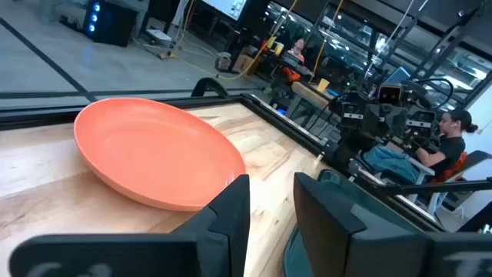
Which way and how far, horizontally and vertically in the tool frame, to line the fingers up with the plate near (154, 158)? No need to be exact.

Aligning the claw with the plate near (154, 158) in gripper coordinates takes 15 cm left and 10 cm down.

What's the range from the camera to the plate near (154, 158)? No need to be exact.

The camera is 37 cm from the plate near (154, 158).

